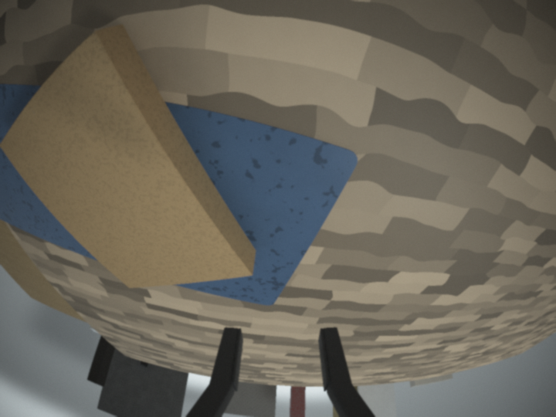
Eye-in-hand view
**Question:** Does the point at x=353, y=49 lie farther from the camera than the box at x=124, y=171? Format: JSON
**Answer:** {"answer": false}

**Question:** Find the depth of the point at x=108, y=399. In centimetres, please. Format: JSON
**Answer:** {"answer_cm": 127.1}

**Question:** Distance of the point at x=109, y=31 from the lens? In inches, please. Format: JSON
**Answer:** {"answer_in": 3.9}

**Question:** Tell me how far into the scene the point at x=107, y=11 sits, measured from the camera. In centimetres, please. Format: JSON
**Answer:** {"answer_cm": 10.3}

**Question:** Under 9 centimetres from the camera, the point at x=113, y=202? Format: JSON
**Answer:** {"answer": false}

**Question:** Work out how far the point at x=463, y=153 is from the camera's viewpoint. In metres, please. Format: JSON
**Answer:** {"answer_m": 0.158}

